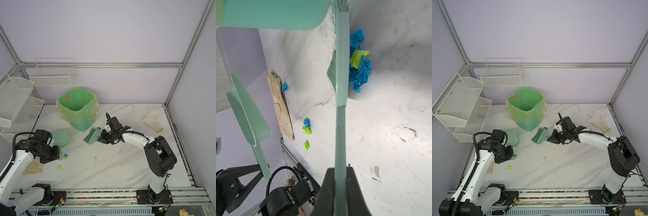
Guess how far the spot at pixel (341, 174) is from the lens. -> Roughly 8.0 cm.
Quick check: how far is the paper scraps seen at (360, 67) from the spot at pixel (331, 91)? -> Roughly 8.8 cm.
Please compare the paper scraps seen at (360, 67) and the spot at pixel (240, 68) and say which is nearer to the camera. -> The paper scraps seen at (360, 67).
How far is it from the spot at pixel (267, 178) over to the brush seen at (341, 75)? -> Roughly 28.3 cm.
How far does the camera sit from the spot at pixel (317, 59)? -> Roughly 23.8 cm.
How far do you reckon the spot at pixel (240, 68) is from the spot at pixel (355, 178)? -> Roughly 61.9 cm.
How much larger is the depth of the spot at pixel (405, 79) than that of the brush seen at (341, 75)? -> Roughly 3.0 cm.
